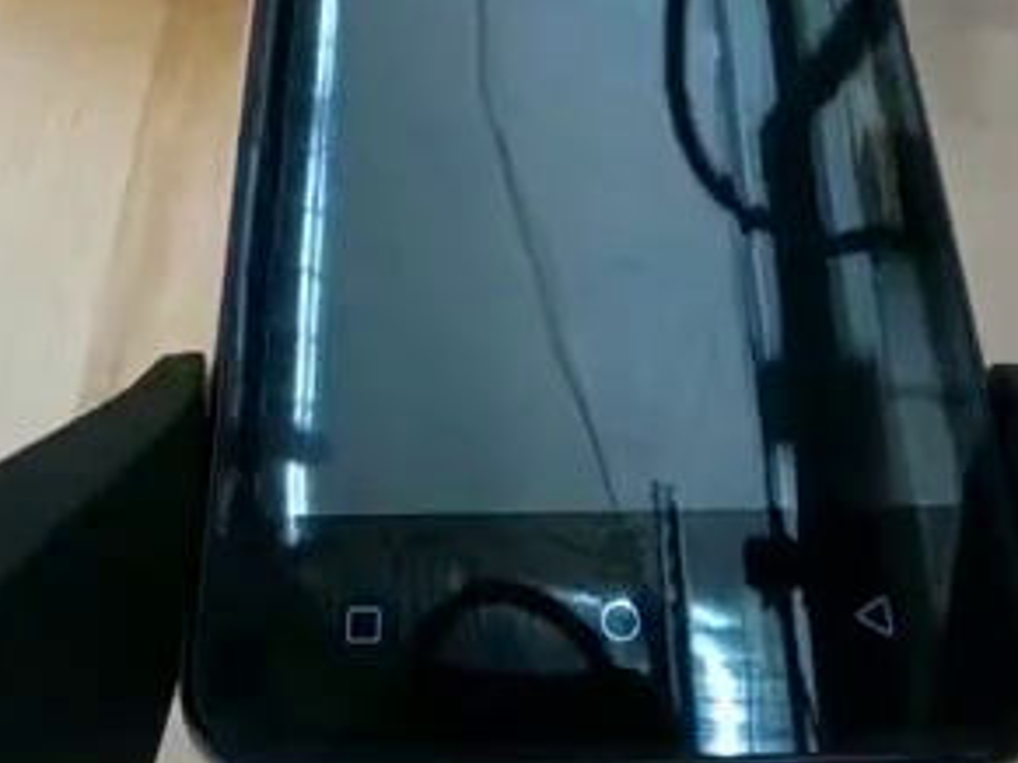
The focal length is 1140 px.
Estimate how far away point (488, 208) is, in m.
0.107
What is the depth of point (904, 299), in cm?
10.4
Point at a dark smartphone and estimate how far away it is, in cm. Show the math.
Pixel: (578, 173)
Opposite edges: (237, 187), (940, 174)
Span in the image = √((940 − 237)² + (187 − 174)²) = 703 px
True span ≈ 6.8 cm
Depth = focal length × true span / span in the image = 1140 × 6.8 / 703 = 11.0 cm
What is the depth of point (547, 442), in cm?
9.7
